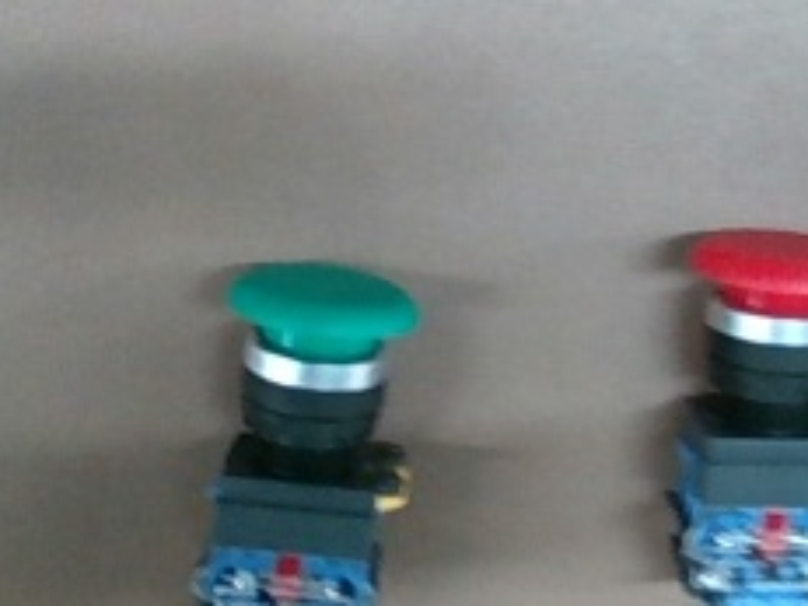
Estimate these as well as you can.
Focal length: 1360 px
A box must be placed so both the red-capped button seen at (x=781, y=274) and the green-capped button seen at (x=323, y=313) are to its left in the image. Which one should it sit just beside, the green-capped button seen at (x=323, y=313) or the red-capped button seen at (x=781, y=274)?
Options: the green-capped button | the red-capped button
the red-capped button
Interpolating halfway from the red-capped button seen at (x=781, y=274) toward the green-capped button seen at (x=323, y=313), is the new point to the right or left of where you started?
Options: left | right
left
